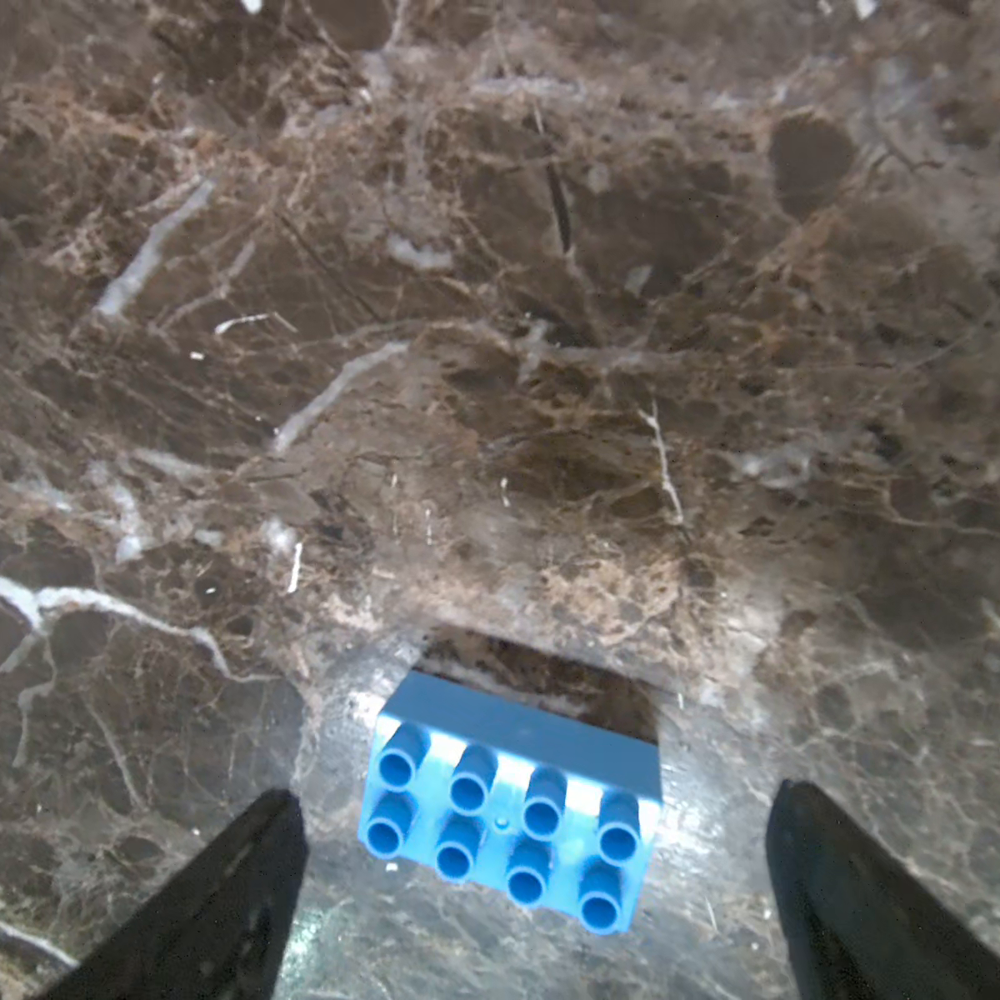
Check the length of the blue brick. Use meters.
=> 0.062 metres.
How far into the scene is the blue brick, counting from the camera? Use meters.
=> 0.121 metres.
